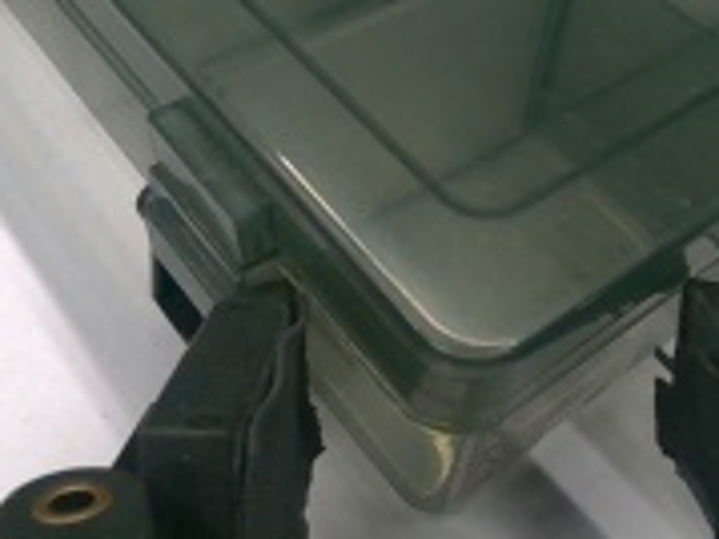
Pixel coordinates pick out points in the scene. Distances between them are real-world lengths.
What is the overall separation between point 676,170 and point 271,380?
4.5 centimetres

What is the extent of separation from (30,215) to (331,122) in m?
0.080

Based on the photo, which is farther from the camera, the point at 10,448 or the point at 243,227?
the point at 10,448

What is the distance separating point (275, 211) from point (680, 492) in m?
0.075

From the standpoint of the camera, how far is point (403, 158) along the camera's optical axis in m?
0.084

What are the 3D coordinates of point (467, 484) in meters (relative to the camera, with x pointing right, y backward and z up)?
(0.014, -0.113, -0.028)

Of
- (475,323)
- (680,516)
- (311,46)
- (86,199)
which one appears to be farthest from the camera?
(86,199)

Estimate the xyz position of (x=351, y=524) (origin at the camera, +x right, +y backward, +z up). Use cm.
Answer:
(-0.1, -11.7, -3.4)

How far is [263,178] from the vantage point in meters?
0.084

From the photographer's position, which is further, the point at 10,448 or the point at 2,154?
the point at 2,154

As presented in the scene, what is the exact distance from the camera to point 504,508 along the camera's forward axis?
11.9 centimetres

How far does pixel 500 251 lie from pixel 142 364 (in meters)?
0.071

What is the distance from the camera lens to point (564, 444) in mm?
125

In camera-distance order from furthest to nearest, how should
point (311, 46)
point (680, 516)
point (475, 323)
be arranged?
1. point (680, 516)
2. point (311, 46)
3. point (475, 323)

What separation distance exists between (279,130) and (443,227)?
0.76 inches

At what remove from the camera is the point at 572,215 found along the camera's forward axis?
81 mm

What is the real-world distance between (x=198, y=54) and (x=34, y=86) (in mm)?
86

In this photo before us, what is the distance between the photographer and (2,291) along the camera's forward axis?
0.138 m

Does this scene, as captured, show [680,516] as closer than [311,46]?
No

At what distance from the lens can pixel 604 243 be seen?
0.079 m

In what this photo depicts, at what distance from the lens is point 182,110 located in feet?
0.299

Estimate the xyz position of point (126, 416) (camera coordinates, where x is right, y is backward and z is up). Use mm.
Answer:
(-33, -126, -21)

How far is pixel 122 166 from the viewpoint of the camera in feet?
0.505
